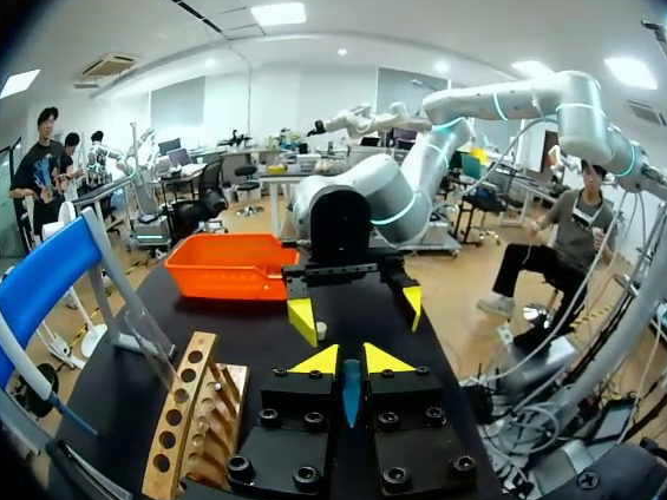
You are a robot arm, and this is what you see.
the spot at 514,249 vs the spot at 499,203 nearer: spot at 514,249
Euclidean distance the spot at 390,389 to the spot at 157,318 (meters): 0.5
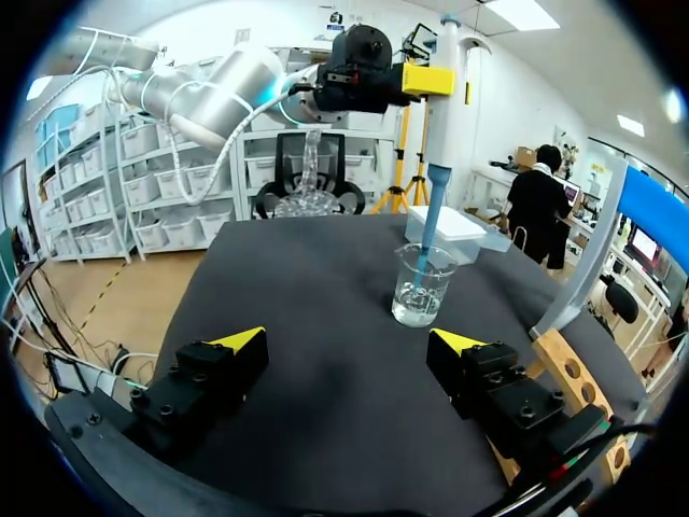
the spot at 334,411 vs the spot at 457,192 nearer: spot at 334,411
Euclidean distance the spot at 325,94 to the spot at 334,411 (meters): 0.3
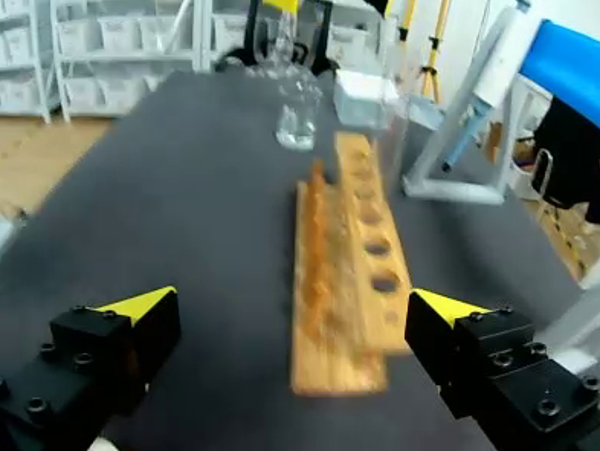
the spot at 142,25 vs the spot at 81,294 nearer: spot at 81,294
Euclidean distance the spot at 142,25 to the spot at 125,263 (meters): 1.9
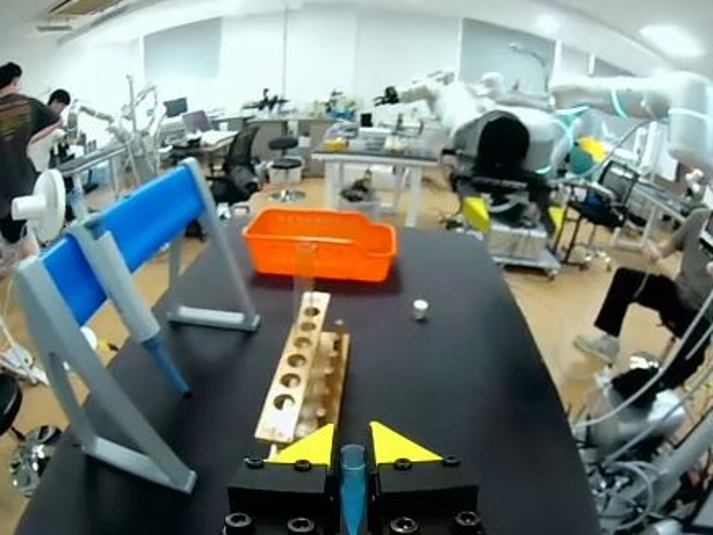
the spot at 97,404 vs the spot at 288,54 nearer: spot at 97,404
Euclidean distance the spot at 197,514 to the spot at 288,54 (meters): 5.7
